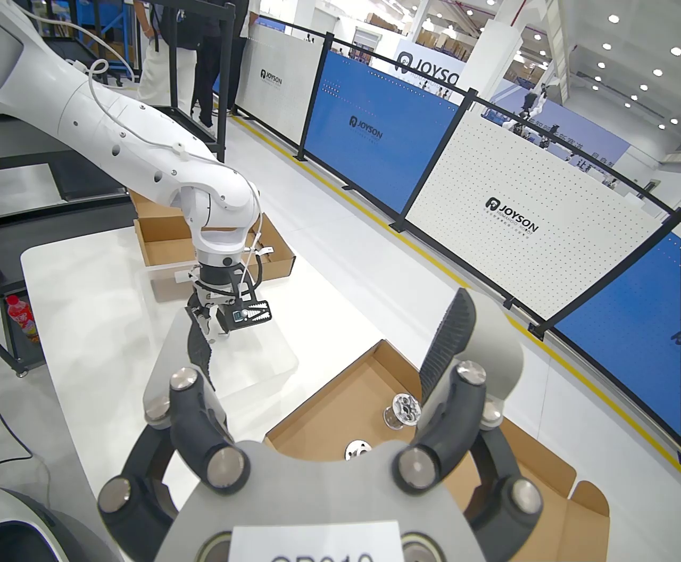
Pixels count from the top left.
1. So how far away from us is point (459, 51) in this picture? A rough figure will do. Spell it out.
three hundred forty-three centimetres
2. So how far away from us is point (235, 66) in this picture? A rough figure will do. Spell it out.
two hundred seventy-six centimetres
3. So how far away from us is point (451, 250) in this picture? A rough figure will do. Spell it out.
one hundred ninety-seven centimetres
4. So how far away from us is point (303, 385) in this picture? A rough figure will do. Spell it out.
fifty centimetres
